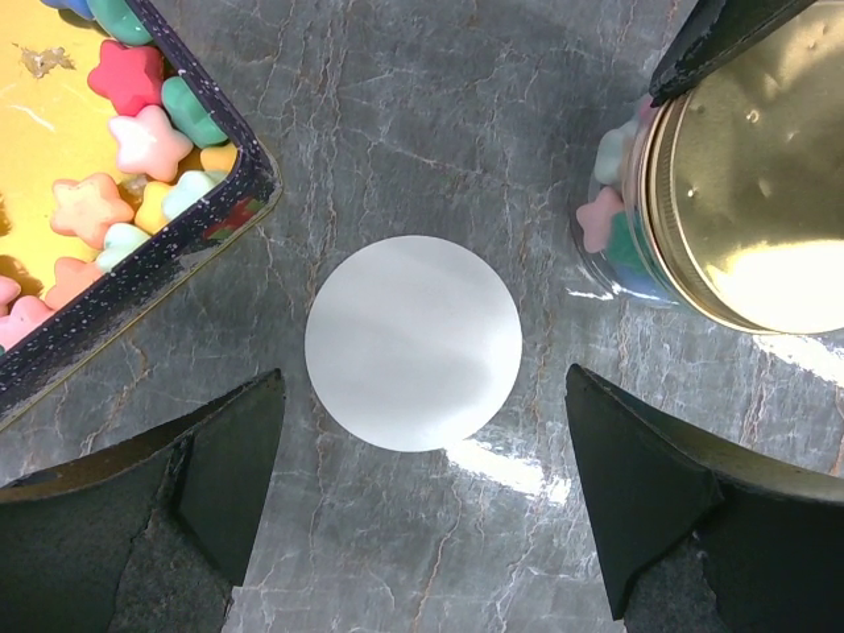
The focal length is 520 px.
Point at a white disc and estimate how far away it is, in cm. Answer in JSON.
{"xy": [414, 330], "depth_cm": 19.3}
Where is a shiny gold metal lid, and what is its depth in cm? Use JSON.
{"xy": [745, 165], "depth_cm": 12.7}
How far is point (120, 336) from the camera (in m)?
0.18
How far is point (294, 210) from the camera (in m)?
0.19
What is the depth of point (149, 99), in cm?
16.1
